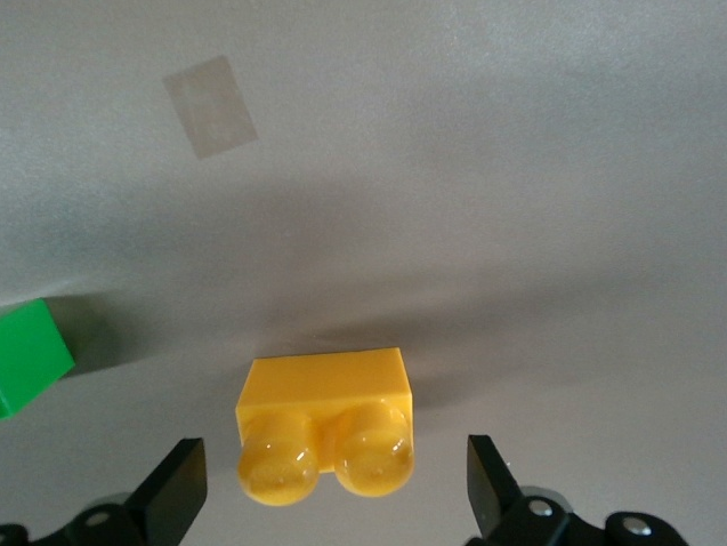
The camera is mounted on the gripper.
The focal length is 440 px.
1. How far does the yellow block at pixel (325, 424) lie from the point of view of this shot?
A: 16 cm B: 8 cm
A
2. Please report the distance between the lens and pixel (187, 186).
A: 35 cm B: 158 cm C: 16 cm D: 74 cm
C
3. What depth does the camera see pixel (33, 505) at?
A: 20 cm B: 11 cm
A
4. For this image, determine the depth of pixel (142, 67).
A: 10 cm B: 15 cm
B
